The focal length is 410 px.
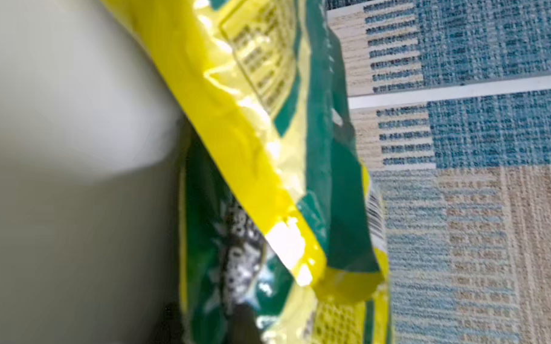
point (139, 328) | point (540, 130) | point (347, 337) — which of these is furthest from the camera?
point (540, 130)

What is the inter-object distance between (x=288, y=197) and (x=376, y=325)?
4.27 inches

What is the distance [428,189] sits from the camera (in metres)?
0.571

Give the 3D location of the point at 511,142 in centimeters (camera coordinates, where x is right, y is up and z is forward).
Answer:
(27.3, 3.9, 53.6)

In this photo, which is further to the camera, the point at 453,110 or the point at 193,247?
the point at 453,110

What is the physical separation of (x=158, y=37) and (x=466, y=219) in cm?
55.4

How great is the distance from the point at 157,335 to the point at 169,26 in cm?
5.7

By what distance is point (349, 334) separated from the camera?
0.542ft

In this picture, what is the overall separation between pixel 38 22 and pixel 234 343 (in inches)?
2.61

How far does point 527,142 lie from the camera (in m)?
0.530

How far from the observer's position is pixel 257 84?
0.259 feet

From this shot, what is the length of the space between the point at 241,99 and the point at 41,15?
39 millimetres

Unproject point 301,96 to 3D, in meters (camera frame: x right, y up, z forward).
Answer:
(0.006, 0.017, 0.099)

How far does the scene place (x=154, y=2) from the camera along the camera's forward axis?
6.3 centimetres

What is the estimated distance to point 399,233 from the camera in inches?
23.10

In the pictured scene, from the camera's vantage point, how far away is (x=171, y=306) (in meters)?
0.094

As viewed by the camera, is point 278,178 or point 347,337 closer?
point 278,178

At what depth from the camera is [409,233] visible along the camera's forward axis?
582 millimetres

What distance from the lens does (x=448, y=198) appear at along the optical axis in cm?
56.3

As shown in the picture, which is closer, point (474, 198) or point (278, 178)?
point (278, 178)

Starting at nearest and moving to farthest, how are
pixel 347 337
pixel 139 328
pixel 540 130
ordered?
pixel 139 328 → pixel 347 337 → pixel 540 130

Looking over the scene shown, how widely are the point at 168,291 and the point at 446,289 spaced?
0.533 meters

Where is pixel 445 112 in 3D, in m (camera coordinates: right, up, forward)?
(0.211, 0.076, 0.556)
